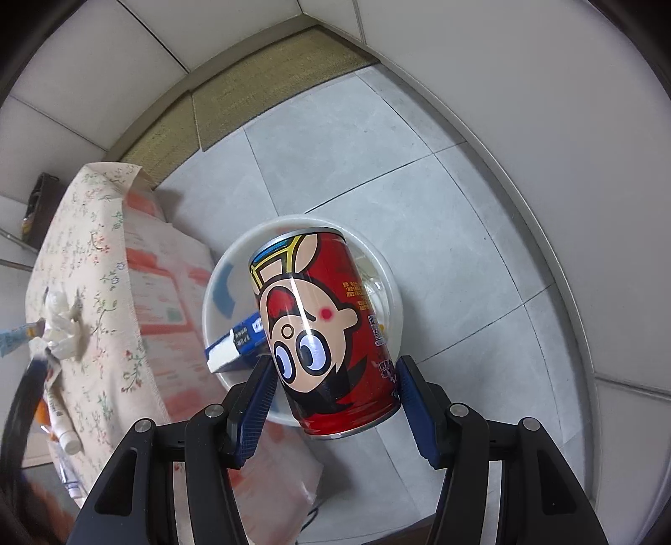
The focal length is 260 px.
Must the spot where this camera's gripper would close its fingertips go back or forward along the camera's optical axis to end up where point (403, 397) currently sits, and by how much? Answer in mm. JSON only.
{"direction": "back", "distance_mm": 28}

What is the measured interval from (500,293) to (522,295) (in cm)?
4.2

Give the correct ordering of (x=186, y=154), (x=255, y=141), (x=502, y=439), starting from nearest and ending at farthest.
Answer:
(x=502, y=439)
(x=255, y=141)
(x=186, y=154)

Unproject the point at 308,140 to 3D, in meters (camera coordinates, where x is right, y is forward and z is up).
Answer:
(-0.056, 0.435, 0.299)

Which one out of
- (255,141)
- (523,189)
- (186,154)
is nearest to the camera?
(523,189)

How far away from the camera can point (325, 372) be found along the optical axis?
3.71 inches

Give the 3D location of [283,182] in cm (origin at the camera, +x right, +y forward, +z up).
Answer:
(-9.8, 43.4, 20.4)

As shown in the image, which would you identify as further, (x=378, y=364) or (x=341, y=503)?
(x=341, y=503)

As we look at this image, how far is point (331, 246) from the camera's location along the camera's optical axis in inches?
4.41

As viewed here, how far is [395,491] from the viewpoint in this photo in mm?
335

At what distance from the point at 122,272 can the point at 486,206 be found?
50.5 cm

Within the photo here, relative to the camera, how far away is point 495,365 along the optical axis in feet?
1.075

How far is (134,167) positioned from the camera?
343 millimetres

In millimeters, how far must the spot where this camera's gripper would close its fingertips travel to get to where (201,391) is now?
188

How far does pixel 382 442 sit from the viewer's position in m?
0.351

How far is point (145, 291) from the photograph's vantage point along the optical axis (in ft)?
0.743

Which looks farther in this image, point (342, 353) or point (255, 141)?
point (255, 141)

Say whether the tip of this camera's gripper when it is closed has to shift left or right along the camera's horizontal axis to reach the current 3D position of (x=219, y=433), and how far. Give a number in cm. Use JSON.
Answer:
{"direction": "left", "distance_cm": 3.9}

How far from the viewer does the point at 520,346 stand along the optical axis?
32.1 centimetres

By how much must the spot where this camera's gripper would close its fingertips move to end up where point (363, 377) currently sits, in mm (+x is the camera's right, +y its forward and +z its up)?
(9, -34, 5)

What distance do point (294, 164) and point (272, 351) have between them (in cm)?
42.6

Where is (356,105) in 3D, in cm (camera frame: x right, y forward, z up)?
(4.0, 42.5, 38.7)

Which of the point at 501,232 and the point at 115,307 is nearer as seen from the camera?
the point at 115,307

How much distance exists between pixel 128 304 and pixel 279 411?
0.178 meters

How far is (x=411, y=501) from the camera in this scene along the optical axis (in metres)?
0.327

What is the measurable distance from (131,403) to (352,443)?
1.050ft

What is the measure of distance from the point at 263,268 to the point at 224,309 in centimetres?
16.5
